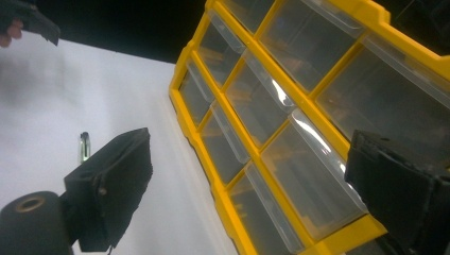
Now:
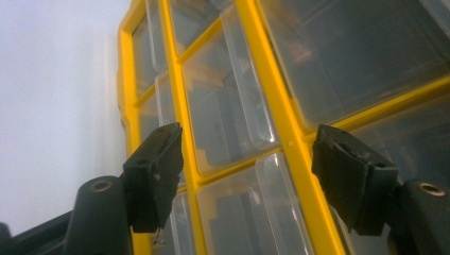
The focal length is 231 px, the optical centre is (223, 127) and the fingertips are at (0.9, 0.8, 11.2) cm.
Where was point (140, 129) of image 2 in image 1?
[205, 146]
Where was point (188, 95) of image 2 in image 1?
[235, 108]
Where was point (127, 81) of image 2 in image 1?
[187, 118]
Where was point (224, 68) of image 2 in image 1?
[248, 89]
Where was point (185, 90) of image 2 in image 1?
[232, 106]
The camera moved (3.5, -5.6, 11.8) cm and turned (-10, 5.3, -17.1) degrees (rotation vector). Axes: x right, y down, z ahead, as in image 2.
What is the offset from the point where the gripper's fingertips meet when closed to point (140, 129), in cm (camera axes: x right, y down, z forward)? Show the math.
In image 1: (205, 146)
Lens distortion: small
Corrected for the turn = (205, 146) rotated by (10, -5.3, 17.1) degrees = (185, 97)
Parallax in x = 185 − 140 = 45 px
Pixels from centre = 185 − 223 = -38 px
Depth = (focal length × move right − pixels from centre × move ahead) ÷ parallax = (231 × 3.5 − (-38) × 11.8) ÷ 45 = (808.5 − (-448.4)) ÷ 45 = 1256.9 ÷ 45 = 27.9 cm
Right of the camera = (x − centre x) × depth ÷ focal length = (140 − 223) × 27.9 ÷ 231 = -10.0 cm
Down from the camera = (y − centre y) × depth ÷ focal length = (129 − 127) × 27.9 ÷ 231 = 0.2 cm
Offset = (right, down, depth) − fingertips = (-10.0, 0.2, 27.9) − (0.9, 0.8, 11.2) = (-10.9, -0.6, 16.7) cm
Between the fingers? no
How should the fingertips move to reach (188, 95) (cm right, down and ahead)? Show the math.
In image 1: (235, 108)
Lens distortion: small
Corrected for the turn = (235, 108) rotated by (10, -5.3, 17.1) degrees = (225, 68)
Parallax in x = 225 − 188 = 37 px
Pixels from centre = 225 − 223 = 2 px
Depth = (focal length × move right − pixels from centre × move ahead) ÷ parallax = (231 × 3.5 − 2 × 11.8) ÷ 37 = (808.5 − 23.6) ÷ 37 = 784.9 ÷ 37 = 21.2 cm
Right of the camera = (x − centre x) × depth ÷ focal length = (188 − 223) × 21.2 ÷ 231 = -3.2 cm
Down from the camera = (y − centre y) × depth ÷ focal length = (95 − 127) × 21.2 ÷ 231 = -2.9 cm
Offset = (right, down, depth) − fingertips = (-3.2, -2.9, 21.2) − (0.9, 0.8, 11.2) = (-4.1, -3.7, 10.0) cm
Between the fingers? no
